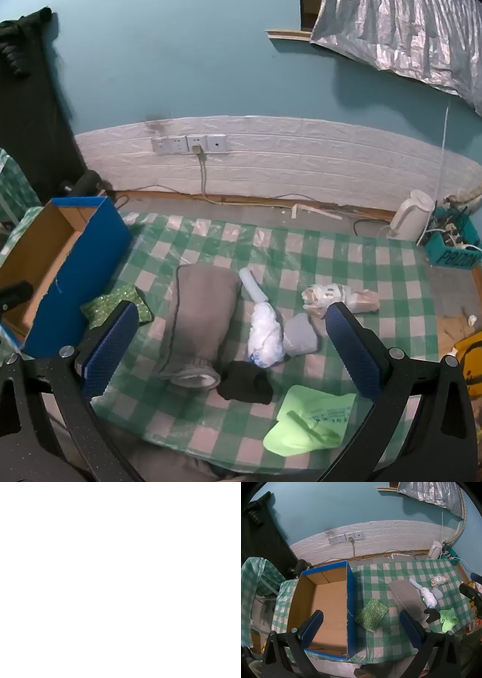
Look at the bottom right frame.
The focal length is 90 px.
- What's the depth of pixel x=408, y=616 in this frame?
- 0.088 metres
- Quick sanity check: the grey pillow at pixel x=407, y=598 more than 0.7 metres out from the camera? (Y/N)
- N
- How far into the scene is the black cloth at pixel x=431, y=615, counting from the camera?
- 0.237 metres
- please estimate depth for pixel x=396, y=619
- 0.296 metres
- What depth does the camera see pixel x=305, y=526 at?
- 0.639 metres
- Could you estimate how far pixel x=341, y=541 is from the camera?
- 0.842 metres
- Tell me whether pixel x=333, y=545 is closer to the camera than pixel x=337, y=595. (Y/N)
- N
- In this picture, how far from the camera is pixel x=376, y=523?
- 0.699 metres
